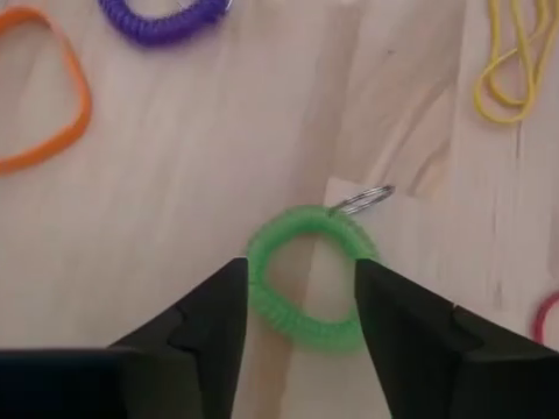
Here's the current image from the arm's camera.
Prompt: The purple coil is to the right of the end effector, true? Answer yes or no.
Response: no

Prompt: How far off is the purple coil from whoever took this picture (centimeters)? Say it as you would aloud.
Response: fifteen centimetres

